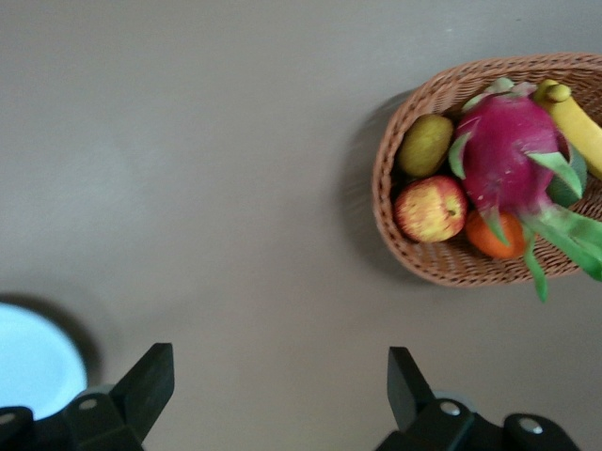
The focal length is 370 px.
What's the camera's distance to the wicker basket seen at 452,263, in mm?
432 millimetres
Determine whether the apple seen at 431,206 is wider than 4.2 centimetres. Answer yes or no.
yes
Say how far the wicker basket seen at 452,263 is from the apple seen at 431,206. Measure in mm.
102 millimetres
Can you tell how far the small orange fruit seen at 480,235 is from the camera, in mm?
410 millimetres
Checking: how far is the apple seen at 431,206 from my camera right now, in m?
0.369 metres
